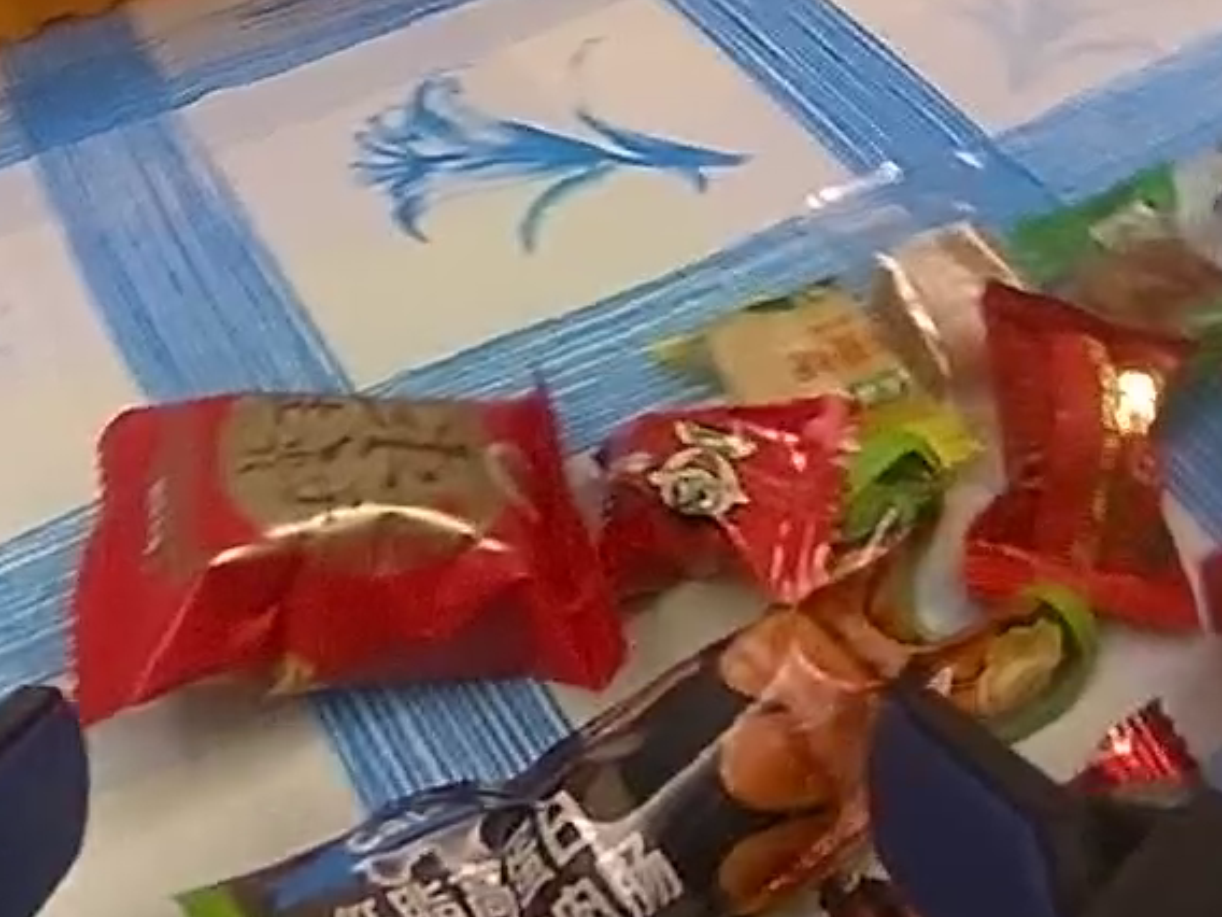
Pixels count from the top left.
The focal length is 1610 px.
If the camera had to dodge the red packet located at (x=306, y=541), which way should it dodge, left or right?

right

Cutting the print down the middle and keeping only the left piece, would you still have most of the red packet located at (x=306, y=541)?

yes

